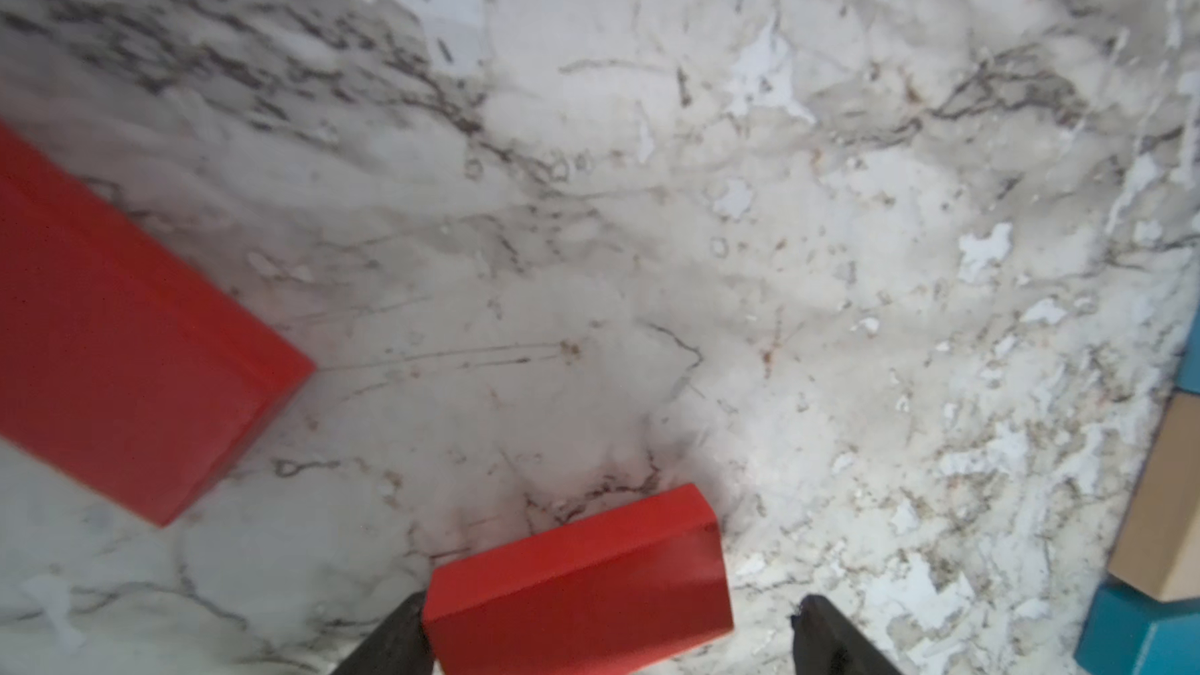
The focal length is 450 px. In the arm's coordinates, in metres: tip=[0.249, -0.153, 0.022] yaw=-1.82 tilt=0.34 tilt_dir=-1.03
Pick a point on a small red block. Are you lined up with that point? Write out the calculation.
Small red block: pixel (574, 603)
Going straight down, the gripper lands at: (612, 612)
Offset right in the image ≈ -0.008 m
Offset up in the image ≈ 0.006 m
Image right, in the arm's axes = (cos(yaw), sin(yaw)) = (cos(-1.82), sin(-1.82)) = (-0.247, -0.969)
Image up, in the arm's axes = (-sin(yaw), cos(yaw)) = (0.969, -0.247)
Move = offset right × image right + offset up × image up = -0.008 × (-0.247, -0.969) + 0.006 × (0.969, -0.247) = (0.008, 0.006) m
Target = tip + move = (0.249, -0.153) + (0.008, 0.006) = (0.257, -0.147) m
Distance to move = √(0.008² + 0.006²) = 0.010 m
Lined up (within 0.02 m)? 0.010 < 0.02, so yes
